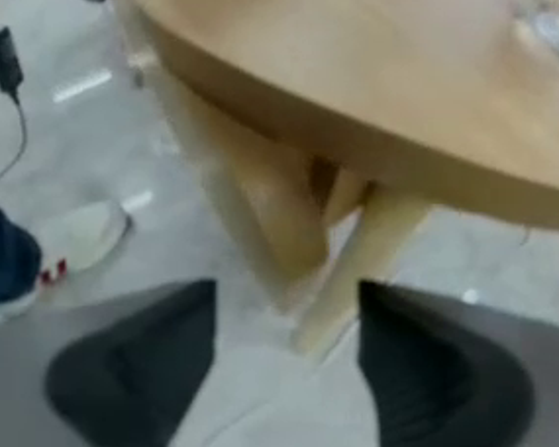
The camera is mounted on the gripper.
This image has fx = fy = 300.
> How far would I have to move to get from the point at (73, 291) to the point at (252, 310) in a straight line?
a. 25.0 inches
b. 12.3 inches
b
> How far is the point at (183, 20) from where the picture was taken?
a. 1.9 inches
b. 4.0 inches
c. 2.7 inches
c
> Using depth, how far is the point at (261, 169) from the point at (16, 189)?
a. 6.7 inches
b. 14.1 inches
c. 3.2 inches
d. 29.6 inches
d
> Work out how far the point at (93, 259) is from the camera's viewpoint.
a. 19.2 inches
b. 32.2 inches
a
